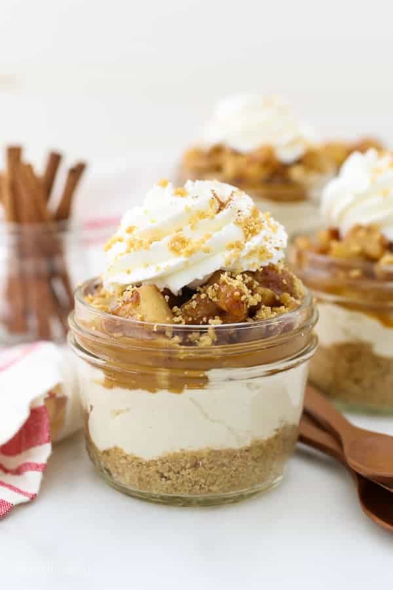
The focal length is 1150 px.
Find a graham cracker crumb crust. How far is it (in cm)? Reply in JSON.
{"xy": [200, 467], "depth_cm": 32.8}
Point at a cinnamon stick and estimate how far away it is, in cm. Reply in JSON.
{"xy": [69, 191], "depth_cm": 49.3}
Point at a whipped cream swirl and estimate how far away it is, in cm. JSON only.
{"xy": [190, 236], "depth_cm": 33.7}
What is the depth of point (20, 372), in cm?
37.4
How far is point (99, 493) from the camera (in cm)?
34.6
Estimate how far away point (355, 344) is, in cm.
40.4
